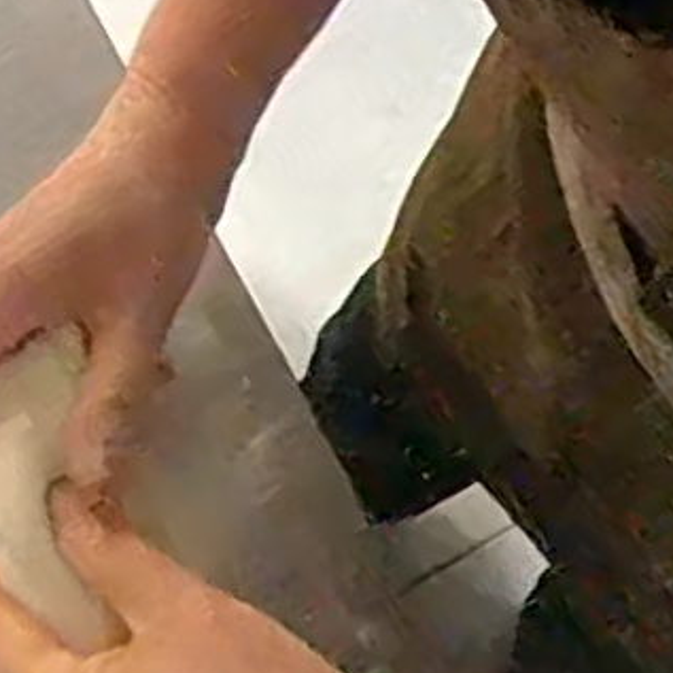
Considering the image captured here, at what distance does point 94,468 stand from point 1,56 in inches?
9.10

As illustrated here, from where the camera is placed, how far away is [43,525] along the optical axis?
342mm

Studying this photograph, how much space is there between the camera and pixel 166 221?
360 millimetres

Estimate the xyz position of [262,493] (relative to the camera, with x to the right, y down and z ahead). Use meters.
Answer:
(-0.026, 0.054, 0.451)

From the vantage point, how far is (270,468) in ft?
1.49

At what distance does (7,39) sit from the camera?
1.670 feet

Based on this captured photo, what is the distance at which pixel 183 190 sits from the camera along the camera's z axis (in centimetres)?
36.2

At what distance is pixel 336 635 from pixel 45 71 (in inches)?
9.60

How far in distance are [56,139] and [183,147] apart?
15.0 cm

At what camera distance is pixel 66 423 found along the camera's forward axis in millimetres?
347

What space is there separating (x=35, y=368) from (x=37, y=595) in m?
0.06

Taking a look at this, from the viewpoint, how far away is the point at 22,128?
1.619 ft

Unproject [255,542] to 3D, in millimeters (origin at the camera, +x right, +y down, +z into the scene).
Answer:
(-28, 69, 446)

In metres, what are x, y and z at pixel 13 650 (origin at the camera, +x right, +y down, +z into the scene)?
(-0.081, 0.079, 0.327)

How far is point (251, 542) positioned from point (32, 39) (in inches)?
8.76

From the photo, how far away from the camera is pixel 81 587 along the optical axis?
33.6cm

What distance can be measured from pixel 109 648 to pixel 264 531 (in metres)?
0.12

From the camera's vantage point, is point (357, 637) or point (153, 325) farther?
point (357, 637)

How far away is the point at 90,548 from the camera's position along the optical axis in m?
0.34
